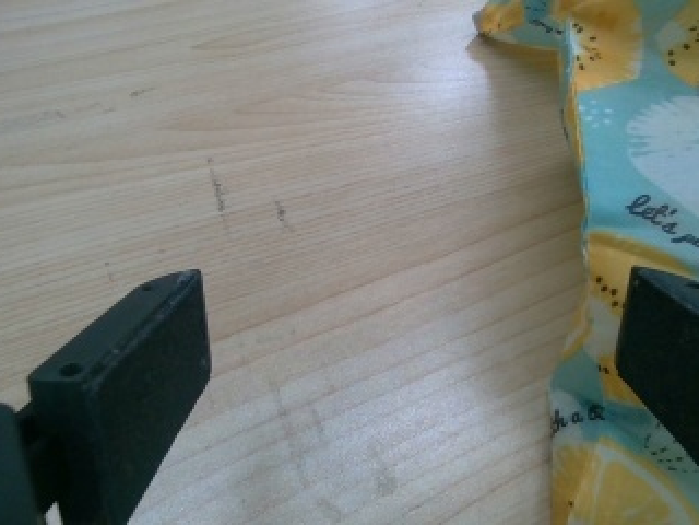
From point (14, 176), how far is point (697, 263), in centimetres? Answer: They're about 23.0 cm apart.
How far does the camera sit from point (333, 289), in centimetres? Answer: Estimated at 16.4 cm.
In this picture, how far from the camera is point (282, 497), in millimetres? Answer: Somewhere near 129 mm.
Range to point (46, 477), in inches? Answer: Depth: 2.4 in.
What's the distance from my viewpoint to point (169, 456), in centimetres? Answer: 13.5 cm, roughly.
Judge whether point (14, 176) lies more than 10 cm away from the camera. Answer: Yes.
